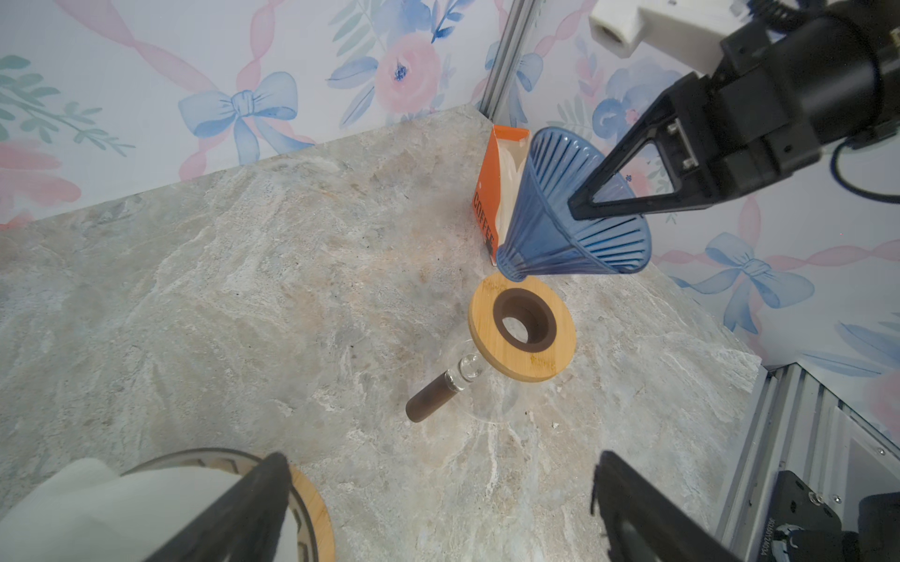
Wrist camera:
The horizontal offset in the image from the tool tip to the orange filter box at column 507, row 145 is 0.10 m right.
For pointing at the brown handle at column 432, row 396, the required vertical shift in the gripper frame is down.
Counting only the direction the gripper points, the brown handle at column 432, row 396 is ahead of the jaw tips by 0.15 m.
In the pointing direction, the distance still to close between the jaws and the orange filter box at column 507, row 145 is 0.41 m.
